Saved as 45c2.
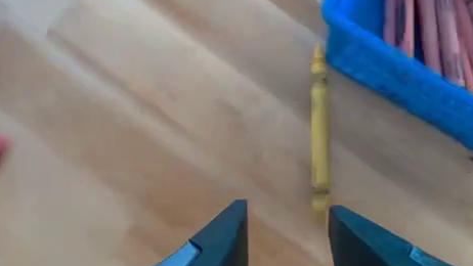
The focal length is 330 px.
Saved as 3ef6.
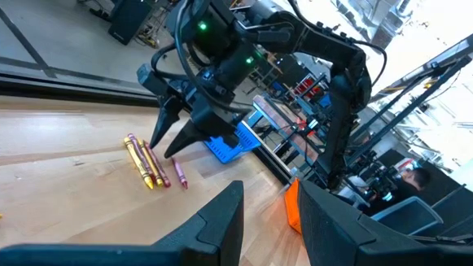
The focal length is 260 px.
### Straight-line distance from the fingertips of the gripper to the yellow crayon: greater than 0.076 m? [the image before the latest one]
Yes.

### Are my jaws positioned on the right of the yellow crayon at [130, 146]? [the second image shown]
Yes.

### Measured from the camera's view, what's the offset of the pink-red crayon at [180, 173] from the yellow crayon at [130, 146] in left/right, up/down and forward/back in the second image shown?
Right 0.062 m, down 0.044 m and forward 0.043 m.

